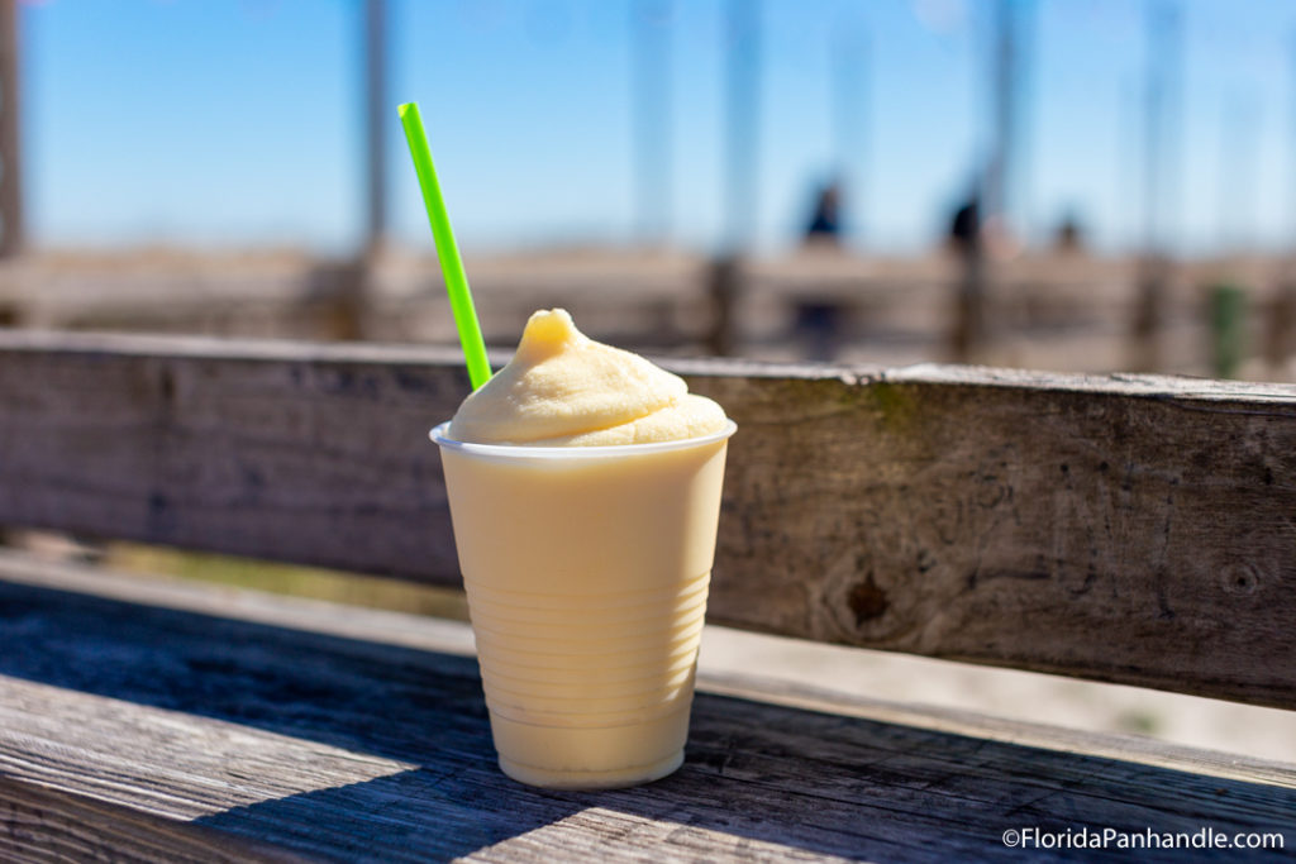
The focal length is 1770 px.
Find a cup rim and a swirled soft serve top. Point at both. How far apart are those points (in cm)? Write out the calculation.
Cup rim: at (576, 450), depth ≈ 52.3 cm
Swirled soft serve top: at (581, 395), depth ≈ 53.6 cm
Gap across the image ≈ 1.7 cm
Depth gap = 53.6 − 52.3 = 1.3 cm
Total distance = √(gap across the image² + depth gap²) = √(1.7² + 1.3²) = 2.1 cm
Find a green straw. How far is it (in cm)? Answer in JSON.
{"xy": [446, 248], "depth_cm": 57.0}
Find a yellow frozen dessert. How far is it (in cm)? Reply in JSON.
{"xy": [584, 554], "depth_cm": 53.4}
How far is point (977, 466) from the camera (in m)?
0.61
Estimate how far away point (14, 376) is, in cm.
82.7
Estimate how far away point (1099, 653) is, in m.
0.60
